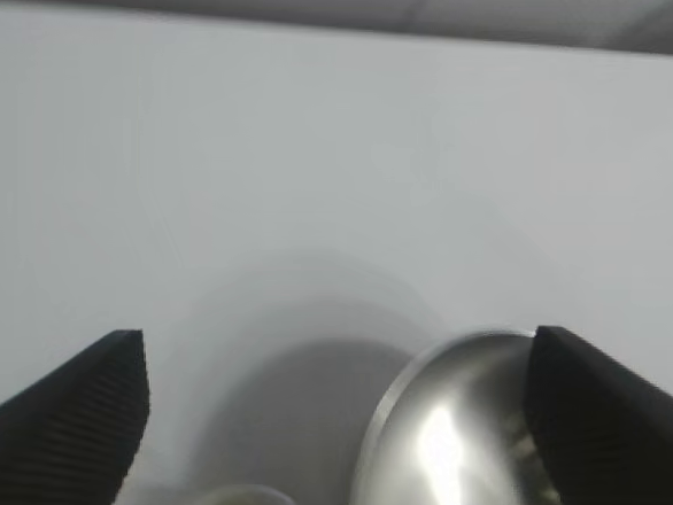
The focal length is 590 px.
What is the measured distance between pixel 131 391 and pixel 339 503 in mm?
234

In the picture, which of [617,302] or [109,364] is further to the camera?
[617,302]

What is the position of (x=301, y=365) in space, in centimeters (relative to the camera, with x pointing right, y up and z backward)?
(-2.2, -7.0, -37.3)

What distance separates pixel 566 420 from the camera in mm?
106

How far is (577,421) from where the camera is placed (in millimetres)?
103

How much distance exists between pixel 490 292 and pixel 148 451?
231 mm

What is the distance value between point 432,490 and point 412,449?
23mm

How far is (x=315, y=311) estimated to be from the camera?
1.305 feet

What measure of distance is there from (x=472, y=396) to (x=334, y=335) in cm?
9.5

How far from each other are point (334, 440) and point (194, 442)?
8.1 centimetres

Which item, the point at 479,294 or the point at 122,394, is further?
the point at 479,294

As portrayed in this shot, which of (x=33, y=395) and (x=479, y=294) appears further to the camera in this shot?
(x=479, y=294)

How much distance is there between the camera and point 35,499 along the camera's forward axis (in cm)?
8.3

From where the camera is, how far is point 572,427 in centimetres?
10.5

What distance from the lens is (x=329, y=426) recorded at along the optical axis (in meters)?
0.35

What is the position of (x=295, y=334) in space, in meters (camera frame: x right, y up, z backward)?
(-0.026, -0.053, -0.388)

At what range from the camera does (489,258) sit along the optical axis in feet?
1.35

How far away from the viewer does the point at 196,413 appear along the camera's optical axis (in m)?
0.36

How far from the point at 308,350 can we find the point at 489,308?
120 mm

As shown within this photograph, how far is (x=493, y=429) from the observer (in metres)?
0.33

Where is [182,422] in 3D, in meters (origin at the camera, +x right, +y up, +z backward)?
(-0.091, -0.101, -0.359)
